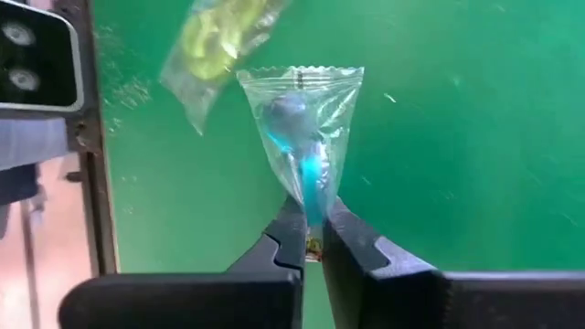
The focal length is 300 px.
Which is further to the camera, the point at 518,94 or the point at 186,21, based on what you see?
the point at 186,21

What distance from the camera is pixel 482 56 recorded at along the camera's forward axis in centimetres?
8.9

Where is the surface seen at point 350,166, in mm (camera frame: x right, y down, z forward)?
(21, 2, 105)

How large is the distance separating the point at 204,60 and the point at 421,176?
0.307 ft

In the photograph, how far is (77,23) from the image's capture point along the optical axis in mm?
143

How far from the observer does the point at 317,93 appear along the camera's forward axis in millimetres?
102

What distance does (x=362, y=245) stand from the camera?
0.070 m

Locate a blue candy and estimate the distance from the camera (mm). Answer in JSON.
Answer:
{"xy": [302, 137], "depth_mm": 101}

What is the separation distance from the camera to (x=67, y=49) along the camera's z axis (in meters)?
0.133

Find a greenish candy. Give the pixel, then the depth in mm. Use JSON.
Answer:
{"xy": [215, 41], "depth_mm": 118}

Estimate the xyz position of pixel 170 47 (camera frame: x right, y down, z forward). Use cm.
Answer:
(-5.2, -4.9, 12.8)

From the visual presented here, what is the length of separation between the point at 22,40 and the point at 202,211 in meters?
0.101

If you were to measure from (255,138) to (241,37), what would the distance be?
0.039 metres

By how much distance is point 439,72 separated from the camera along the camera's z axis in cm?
9.3

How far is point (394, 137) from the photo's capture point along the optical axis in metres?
0.099

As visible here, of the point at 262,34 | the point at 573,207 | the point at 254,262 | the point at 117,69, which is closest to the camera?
the point at 254,262

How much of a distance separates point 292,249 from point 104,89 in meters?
0.131

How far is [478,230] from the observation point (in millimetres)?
93

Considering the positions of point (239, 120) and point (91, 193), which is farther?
point (91, 193)
